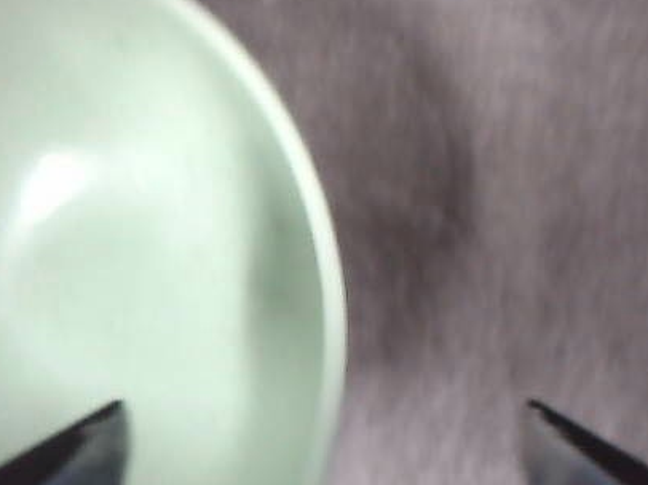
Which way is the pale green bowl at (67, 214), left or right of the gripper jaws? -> Left, that's it.
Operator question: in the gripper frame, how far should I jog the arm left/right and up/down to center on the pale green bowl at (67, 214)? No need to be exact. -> Move 7 cm left and 2 cm up.
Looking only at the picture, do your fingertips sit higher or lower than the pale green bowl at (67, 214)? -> The fingertips are lower in the picture.
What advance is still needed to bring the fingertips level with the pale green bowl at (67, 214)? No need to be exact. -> 6 cm in the pointing direction.
